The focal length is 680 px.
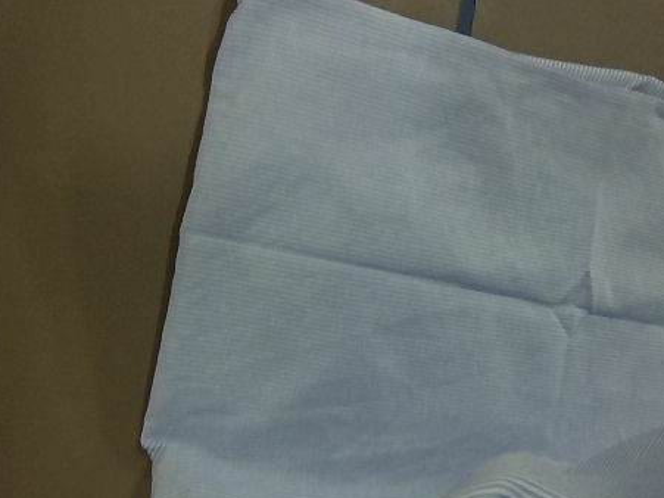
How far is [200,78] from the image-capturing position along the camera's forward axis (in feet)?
1.15

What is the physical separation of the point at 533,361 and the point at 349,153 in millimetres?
157

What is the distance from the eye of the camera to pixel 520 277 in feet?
1.24

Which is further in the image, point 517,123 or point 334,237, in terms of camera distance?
point 517,123

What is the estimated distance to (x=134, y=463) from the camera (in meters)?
0.35

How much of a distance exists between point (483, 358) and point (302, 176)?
140 mm

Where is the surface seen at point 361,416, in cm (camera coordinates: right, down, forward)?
(1.5, 8.7, 35.6)

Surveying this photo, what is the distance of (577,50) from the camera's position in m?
0.40

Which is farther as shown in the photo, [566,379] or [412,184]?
[566,379]

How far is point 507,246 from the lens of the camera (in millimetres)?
376

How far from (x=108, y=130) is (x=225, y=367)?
130 millimetres

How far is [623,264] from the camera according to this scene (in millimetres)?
398

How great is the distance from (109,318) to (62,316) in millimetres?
21

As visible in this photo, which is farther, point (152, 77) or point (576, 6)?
point (576, 6)

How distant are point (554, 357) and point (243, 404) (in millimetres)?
178

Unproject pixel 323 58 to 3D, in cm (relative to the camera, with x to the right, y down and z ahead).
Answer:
(-0.4, -9.8, 35.5)

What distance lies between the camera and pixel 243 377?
346mm

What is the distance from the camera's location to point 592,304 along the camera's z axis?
39.6cm

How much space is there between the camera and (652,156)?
0.40 metres

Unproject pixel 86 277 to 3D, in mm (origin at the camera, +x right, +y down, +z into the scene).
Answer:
(-119, 14, 340)

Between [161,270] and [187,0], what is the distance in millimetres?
135
